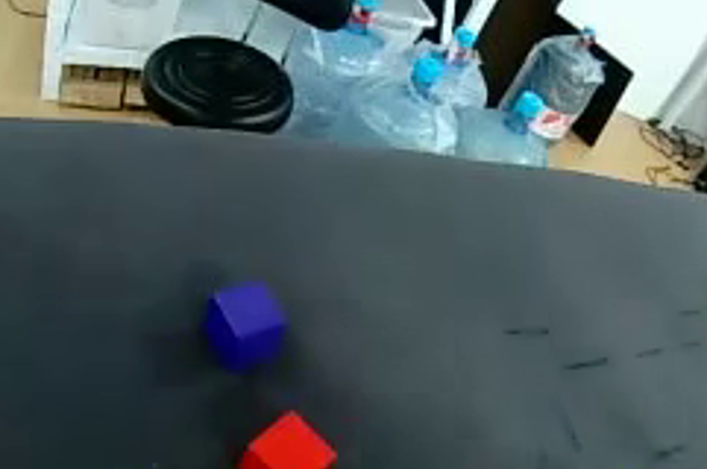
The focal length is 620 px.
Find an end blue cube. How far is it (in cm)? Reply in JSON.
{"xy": [247, 323], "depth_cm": 30.2}
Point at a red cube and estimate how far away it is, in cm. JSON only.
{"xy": [286, 458], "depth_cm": 26.1}
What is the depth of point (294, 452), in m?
0.266
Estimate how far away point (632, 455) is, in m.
0.386
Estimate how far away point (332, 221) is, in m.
0.421
